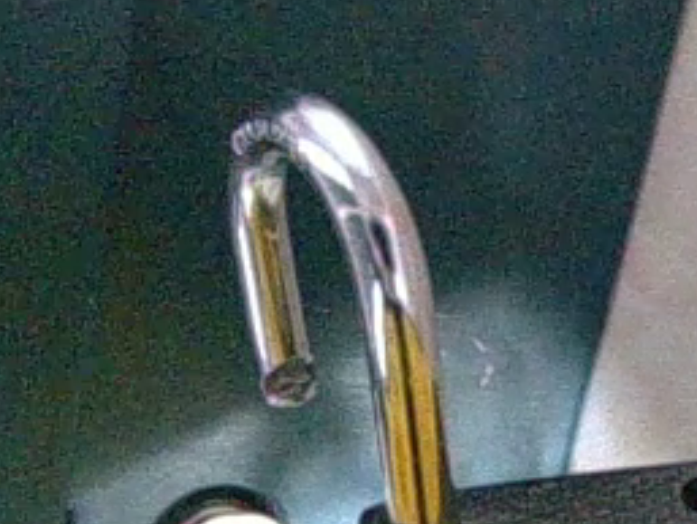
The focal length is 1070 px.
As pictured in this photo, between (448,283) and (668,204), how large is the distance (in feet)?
0.087

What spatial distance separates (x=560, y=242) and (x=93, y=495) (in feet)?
0.182

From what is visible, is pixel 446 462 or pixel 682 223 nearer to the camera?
pixel 446 462

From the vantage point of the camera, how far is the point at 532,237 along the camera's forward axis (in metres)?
0.119

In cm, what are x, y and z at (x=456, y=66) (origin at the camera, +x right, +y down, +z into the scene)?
(1.1, -2.0, 10.9)

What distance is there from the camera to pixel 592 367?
0.129 m

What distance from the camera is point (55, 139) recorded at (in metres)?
0.098

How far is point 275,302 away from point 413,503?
30mm

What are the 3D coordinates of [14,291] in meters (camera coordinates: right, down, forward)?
(-0.029, 0.003, 0.101)

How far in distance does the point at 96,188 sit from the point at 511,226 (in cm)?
4.4

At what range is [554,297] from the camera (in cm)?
12.3

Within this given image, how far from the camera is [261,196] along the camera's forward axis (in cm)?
9.7

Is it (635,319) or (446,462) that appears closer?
(446,462)

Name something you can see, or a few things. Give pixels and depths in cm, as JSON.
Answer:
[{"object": "shackle", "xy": [400, 310], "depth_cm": 8.1}, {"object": "tin", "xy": [226, 52], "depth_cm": 10.0}]

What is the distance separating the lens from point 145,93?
0.323 feet

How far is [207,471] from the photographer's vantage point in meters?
0.114

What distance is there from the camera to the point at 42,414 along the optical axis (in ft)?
0.347
